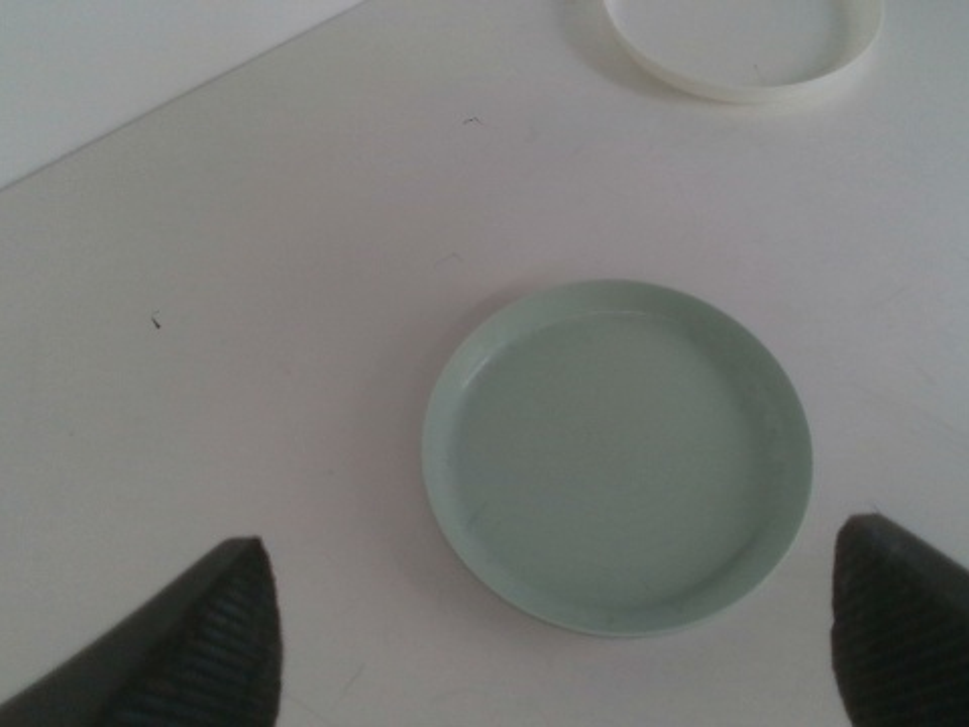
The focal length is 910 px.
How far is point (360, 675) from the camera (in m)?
0.411
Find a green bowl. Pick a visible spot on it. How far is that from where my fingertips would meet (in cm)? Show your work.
Where the fingertips would meet: at (562, 602), depth ≈ 11.9 cm
Green bowl: at (616, 447), depth ≈ 46.9 cm
Forward = object depth - fingertip depth = 46.9 - 11.9 = 35.0 cm
Right of the fingertips ≈ 3.9 cm
Down from the fingertips ≈ 1.2 cm
Distance = √(forward² + right² + down²) = √(35.0² + 3.9² + 1.2²) = 35.2 cm
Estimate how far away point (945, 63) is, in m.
0.641
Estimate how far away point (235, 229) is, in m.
0.557
